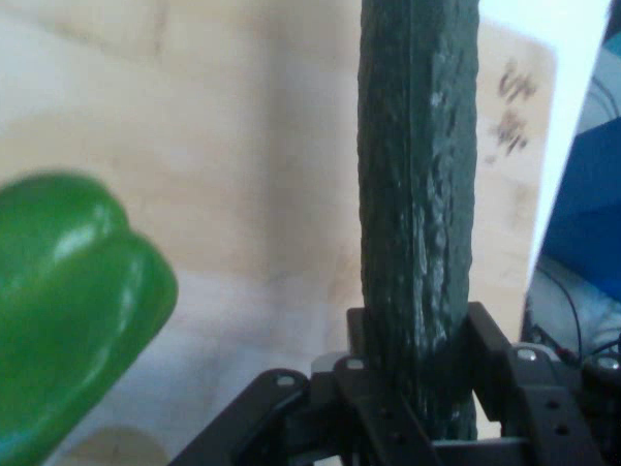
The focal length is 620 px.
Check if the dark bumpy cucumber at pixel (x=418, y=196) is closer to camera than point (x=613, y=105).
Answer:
Yep.
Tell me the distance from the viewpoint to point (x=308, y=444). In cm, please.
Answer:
13.5cm.
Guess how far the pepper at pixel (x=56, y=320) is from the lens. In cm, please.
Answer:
16.4cm.
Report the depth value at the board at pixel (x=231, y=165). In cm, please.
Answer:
24.3cm.
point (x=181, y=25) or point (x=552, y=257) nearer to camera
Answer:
Point (x=181, y=25).
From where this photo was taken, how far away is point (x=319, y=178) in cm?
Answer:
25.5cm.
